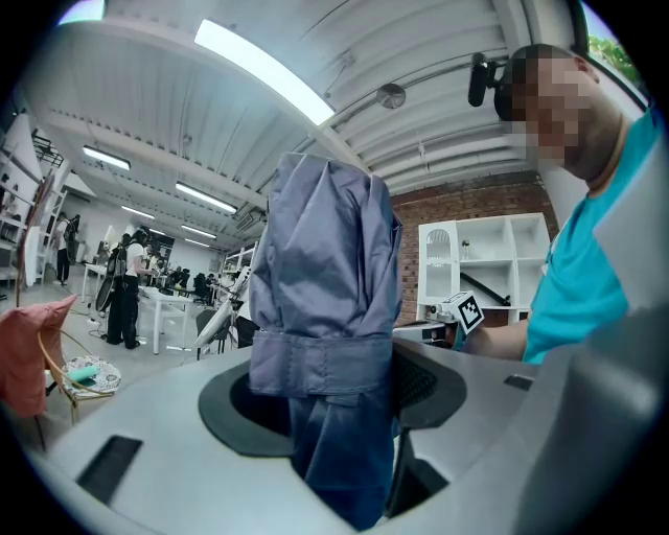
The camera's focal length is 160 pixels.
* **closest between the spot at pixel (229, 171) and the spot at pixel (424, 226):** spot at pixel (424, 226)
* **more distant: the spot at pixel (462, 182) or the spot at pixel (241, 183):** spot at pixel (241, 183)
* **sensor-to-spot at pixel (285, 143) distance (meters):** 1.62
